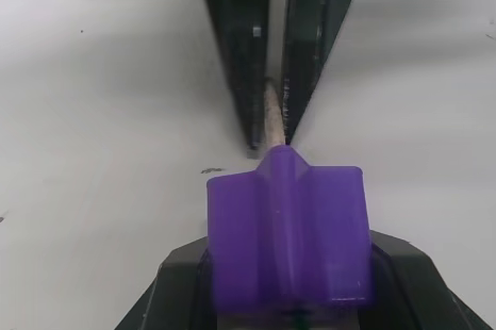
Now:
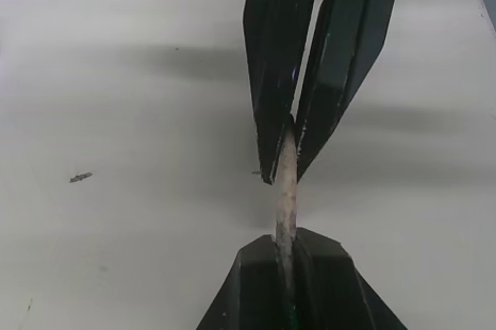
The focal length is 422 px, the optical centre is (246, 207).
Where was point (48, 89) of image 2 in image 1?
out of view
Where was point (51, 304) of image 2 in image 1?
out of view
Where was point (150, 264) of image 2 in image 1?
[95, 322]
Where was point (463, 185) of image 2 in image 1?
[466, 132]
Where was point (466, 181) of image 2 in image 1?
[469, 125]
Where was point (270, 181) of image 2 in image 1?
moved
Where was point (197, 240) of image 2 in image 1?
[148, 276]
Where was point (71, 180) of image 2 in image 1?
out of view
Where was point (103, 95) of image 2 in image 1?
[3, 110]
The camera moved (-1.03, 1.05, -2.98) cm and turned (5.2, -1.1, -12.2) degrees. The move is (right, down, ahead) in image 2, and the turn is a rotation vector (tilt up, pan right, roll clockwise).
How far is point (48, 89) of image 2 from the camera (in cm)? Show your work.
Same point in image 1: out of view, so can't triangulate
Depth by eye ~ 16.6 cm
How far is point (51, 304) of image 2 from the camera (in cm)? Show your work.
Same point in image 1: out of view, so can't triangulate
Depth by eye ~ 11.8 cm
